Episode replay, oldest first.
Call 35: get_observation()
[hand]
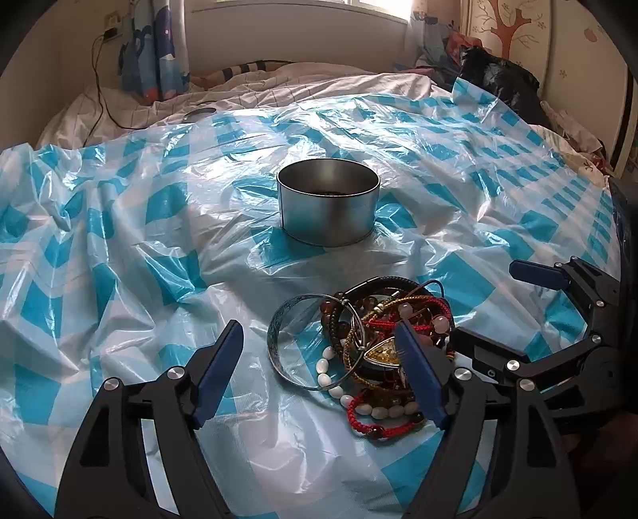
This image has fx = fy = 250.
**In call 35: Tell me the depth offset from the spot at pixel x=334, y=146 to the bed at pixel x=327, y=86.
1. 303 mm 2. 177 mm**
1

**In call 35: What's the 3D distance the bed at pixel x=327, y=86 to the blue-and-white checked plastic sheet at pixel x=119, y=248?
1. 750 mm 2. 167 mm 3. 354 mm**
1

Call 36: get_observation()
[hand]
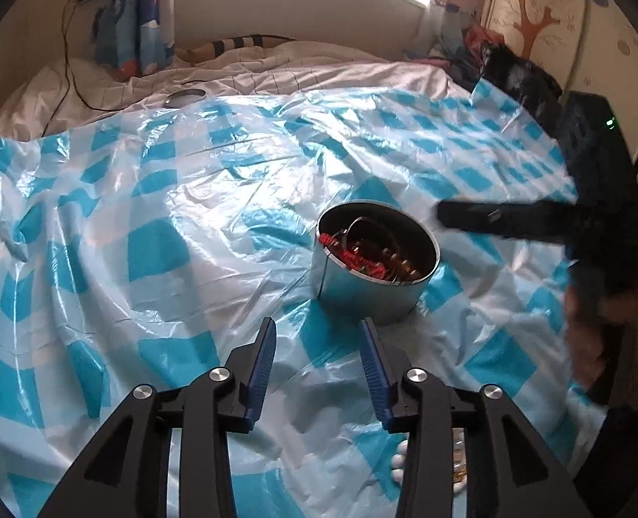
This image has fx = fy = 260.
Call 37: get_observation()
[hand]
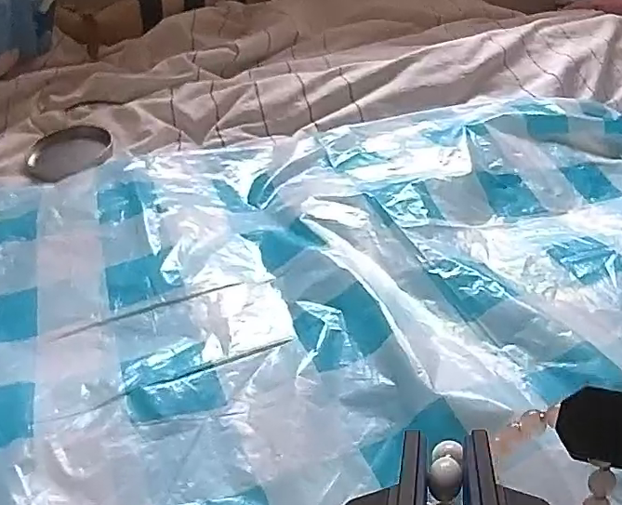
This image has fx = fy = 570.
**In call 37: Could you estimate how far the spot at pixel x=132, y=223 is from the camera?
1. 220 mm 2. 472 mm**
2

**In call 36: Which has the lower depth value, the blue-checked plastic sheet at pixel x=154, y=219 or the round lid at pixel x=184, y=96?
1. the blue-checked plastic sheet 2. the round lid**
1

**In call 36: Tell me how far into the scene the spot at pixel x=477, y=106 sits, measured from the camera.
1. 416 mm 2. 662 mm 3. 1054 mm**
2

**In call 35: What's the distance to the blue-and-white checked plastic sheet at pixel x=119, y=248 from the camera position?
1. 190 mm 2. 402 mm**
1

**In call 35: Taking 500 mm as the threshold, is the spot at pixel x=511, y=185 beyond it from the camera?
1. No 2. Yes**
1

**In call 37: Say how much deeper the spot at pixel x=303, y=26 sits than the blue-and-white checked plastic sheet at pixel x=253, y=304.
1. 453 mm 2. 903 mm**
1

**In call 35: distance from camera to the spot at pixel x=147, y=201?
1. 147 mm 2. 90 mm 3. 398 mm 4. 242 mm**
4

